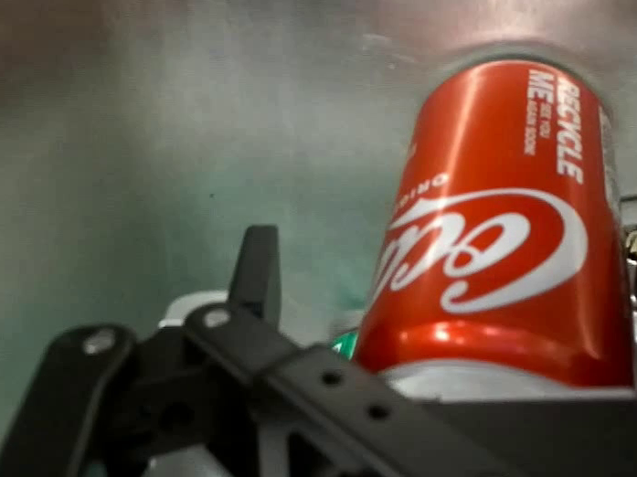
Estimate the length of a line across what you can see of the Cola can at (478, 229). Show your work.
True span: about 5.1 cm
Edge pixels: (387, 231), (619, 226)
Span in pixels = sqrt((619 - 387)^2 + (231 - 226)^2) = 232 px
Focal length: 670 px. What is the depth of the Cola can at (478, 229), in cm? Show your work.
Distance from the camera = focal length * true span / span in pixels = 670 * 5.1 / 232 = 14.7 cm
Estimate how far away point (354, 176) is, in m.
0.226
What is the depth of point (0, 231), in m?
0.155
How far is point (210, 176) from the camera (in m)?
0.229
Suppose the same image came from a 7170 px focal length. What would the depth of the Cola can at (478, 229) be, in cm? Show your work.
Distance from the camera = focal length * true span / span in pixels = 7170 * 5.1 / 232 = 157.6 cm
